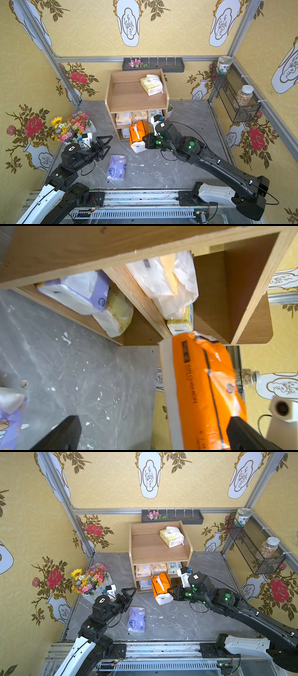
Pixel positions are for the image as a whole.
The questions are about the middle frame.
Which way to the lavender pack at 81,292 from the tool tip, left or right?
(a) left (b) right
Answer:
a
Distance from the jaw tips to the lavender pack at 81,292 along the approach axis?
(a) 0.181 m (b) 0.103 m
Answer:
a
